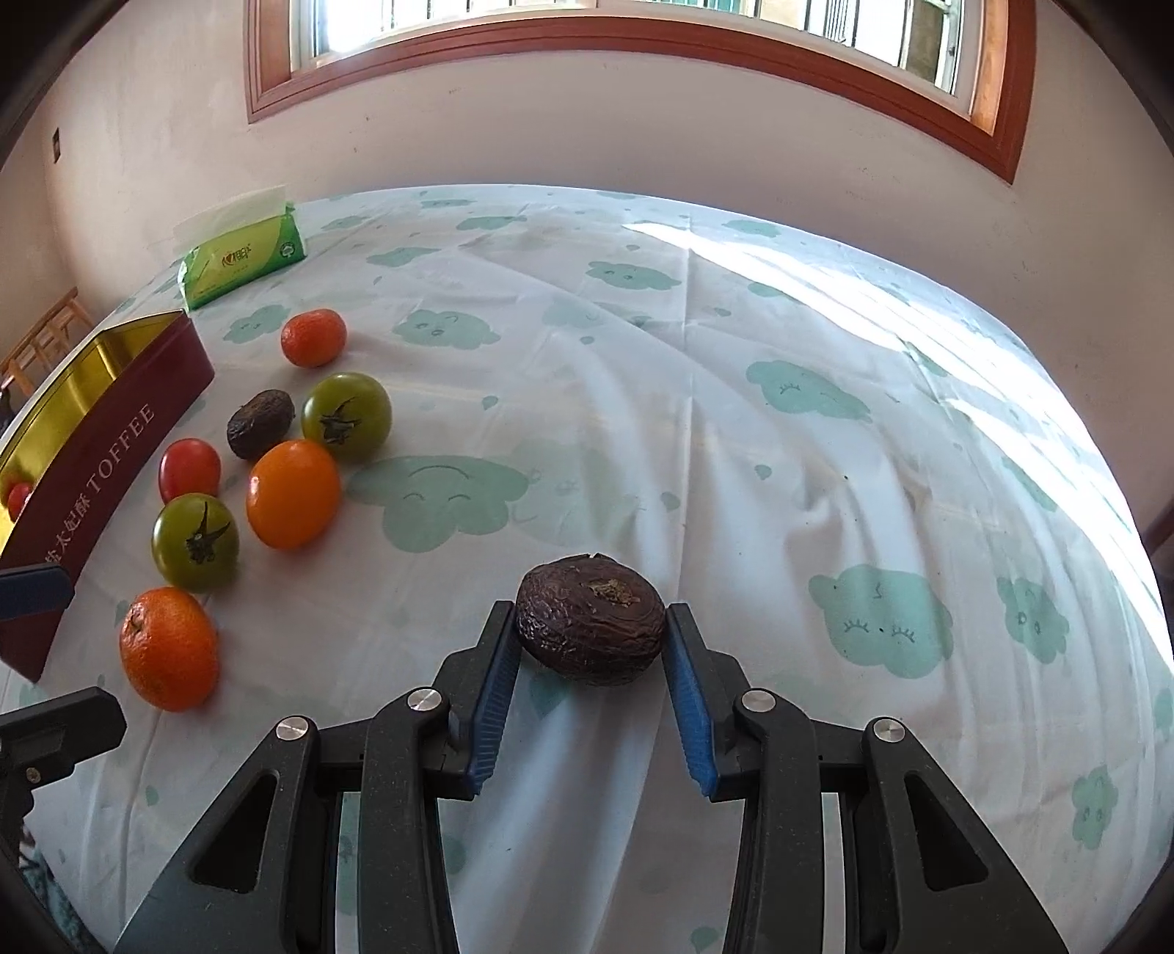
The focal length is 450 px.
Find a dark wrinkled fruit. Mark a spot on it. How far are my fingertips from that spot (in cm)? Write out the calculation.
Where the fingertips would meet: at (592, 621), depth ≈ 12.9 cm
Dark wrinkled fruit: at (590, 630), depth ≈ 10.3 cm
Ahead = object depth - fingertip depth = 10.3 - 12.9 = -2.6 cm
Right of the fingertips ≈ -0.1 cm
Down from the fingertips ≈ -0.6 cm
Distance = √(ahead² + right² + down²) = √((-2.6)² + (-0.1)² + (-0.6)²) = 2.7 cm
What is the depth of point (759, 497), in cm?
16.4
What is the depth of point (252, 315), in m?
0.26
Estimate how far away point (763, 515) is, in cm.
15.9
